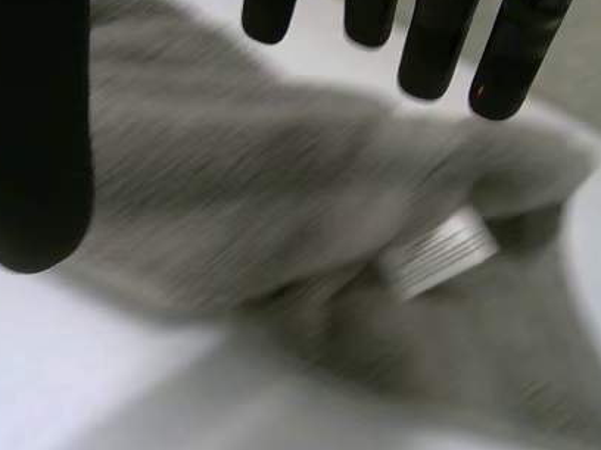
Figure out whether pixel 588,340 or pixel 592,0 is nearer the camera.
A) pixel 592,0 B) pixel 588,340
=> B
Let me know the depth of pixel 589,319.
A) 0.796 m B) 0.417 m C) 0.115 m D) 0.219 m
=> B
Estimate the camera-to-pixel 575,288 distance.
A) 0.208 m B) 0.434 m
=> B
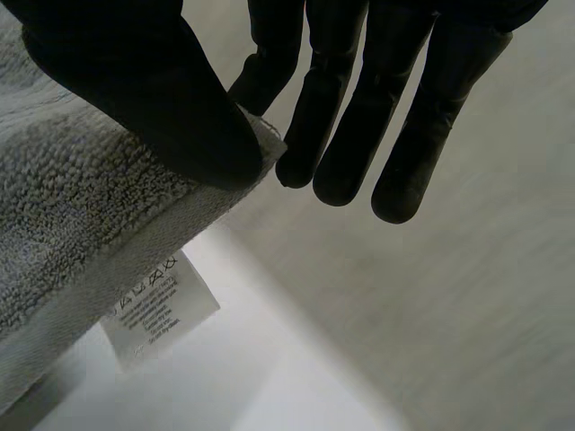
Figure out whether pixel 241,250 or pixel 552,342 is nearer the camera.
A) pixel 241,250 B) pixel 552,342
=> B
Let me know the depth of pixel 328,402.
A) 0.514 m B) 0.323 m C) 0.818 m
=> A
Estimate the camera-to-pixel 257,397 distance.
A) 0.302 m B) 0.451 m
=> B
